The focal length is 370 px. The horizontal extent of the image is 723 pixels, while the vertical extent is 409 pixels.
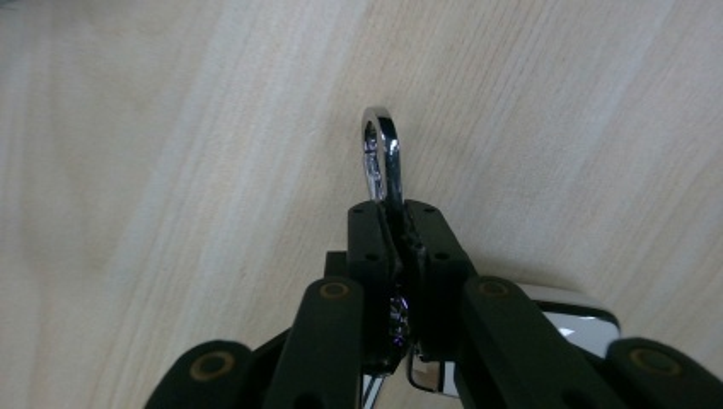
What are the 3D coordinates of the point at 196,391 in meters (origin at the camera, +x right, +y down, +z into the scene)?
(-0.022, 0.026, 0.050)

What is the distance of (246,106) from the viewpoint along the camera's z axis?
0.380 feet

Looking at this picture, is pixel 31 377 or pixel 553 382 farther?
pixel 31 377

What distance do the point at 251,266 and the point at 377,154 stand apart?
59mm

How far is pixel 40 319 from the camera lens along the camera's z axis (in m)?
0.133

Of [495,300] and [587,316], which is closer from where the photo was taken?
[495,300]

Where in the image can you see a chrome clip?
(381, 154)

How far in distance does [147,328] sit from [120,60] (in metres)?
0.091

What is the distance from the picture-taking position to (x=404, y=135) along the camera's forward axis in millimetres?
118

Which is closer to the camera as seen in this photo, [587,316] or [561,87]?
[587,316]

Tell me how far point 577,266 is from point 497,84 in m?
0.069

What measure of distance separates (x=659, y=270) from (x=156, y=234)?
17.4 cm

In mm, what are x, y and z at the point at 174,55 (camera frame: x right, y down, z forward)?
(-57, -46, 113)

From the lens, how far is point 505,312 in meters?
0.063

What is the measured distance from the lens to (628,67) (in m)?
0.114

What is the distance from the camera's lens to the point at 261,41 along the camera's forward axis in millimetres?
112

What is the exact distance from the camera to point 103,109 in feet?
0.382

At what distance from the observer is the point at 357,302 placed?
0.067 m
